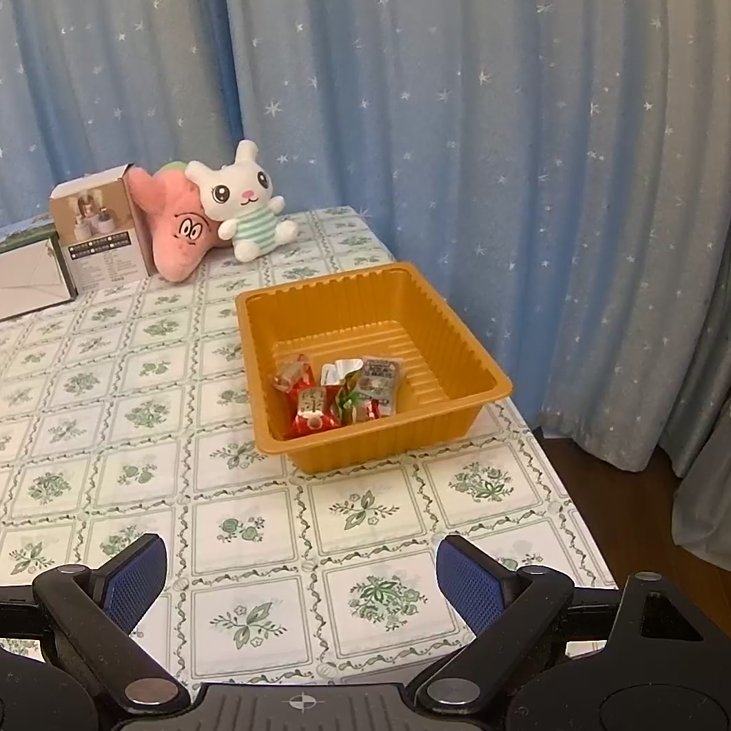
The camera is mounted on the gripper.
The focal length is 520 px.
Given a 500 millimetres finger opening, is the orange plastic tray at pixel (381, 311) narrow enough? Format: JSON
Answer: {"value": true}
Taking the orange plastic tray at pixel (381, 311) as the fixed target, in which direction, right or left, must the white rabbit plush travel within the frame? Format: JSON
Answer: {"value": "right"}
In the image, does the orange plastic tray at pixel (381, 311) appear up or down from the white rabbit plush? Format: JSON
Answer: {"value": "down"}
